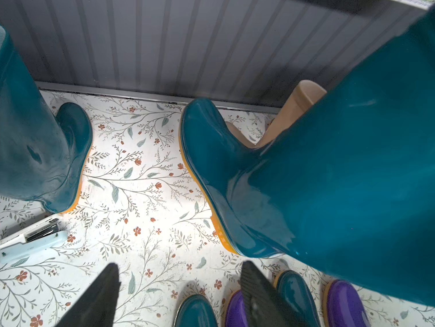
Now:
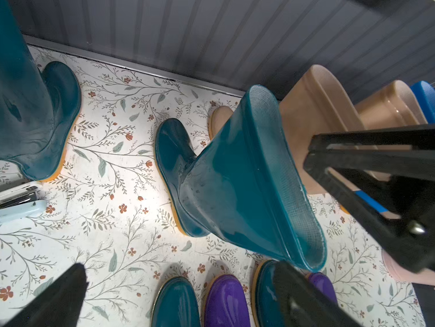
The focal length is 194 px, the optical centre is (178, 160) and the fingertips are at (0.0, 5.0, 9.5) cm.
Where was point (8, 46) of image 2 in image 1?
[28, 101]
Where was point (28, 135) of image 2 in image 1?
[49, 174]
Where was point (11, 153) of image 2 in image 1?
[36, 194]
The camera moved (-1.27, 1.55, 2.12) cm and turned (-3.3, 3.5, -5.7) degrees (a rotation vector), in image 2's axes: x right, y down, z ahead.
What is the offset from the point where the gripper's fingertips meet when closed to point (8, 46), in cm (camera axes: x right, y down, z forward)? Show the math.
Match in image 1: (28, 101)
Lens distortion: small, but non-square pixels can throw off triangulation
Depth ≈ 20.2 cm
Right of the camera ≈ -17.8 cm
Down from the camera ≈ -11.1 cm
Offset = (right, down, depth) − fingertips = (-17.8, -11.1, 20.2) − (0.0, 5.0, 9.5) = (-17.8, -16.1, 10.7) cm
Between the fingers? no
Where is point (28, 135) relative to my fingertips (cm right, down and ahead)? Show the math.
Match in image 1: (49, 174)
Lens distortion: small, but non-square pixels can throw off triangulation
Depth ≈ 24.9 cm
Right of the camera ≈ -19.3 cm
Down from the camera ≈ -3.0 cm
Offset = (right, down, depth) − fingertips = (-19.3, -3.0, 24.9) − (0.0, 5.0, 9.5) = (-19.3, -8.0, 15.4) cm
Between the fingers? no
